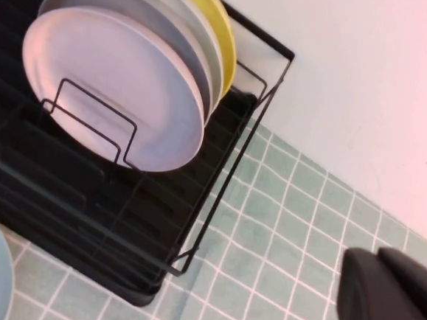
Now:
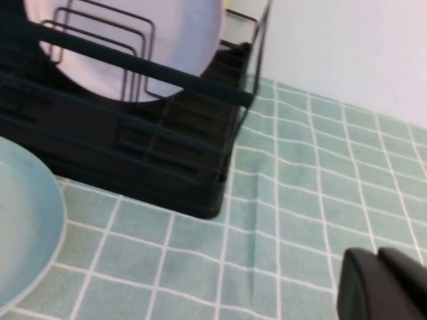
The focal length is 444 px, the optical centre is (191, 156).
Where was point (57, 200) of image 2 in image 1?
[9, 279]
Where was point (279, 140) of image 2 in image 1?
[242, 216]
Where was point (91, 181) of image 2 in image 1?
[48, 251]
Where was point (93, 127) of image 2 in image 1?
[66, 191]
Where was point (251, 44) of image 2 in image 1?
[257, 102]
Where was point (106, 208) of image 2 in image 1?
[54, 281]
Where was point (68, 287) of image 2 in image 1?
out of view
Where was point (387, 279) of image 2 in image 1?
on the gripper
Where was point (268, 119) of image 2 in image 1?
[243, 187]
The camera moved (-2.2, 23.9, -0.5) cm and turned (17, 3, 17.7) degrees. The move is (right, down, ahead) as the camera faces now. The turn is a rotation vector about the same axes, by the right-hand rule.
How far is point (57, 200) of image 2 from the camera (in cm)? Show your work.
In image 1: (9, 279)
Lens distortion: small
Without the rotation = (9, 279) rotated by (-17, -3, -17.7) degrees = (27, 509)
Disparity in y = 509 - 200 = 309 px
Pixels from centre = 509 - 156 = 353 px
Depth = (focal length * move down - pixels from centre * move ahead) / disparity = (444 * 23.9 - 353 * (-0.5)) / 309 = (10611.6 - (-176.5)) / 309 = 10788.1 / 309 = 34.9 cm
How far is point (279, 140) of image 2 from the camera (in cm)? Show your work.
In image 1: (242, 216)
Lens distortion: small
Without the rotation = (242, 216) rotated by (-17, -3, -17.7) degrees = (260, 340)
Disparity in y = 340 - 140 = 200 px
Pixels from centre = 340 - 156 = 184 px
Depth = (focal length * move down - pixels from centre * move ahead) / disparity = (444 * 23.9 - 184 * (-0.5)) / 200 = (10611.6 - (-92)) / 200 = 10703.6 / 200 = 53.5 cm
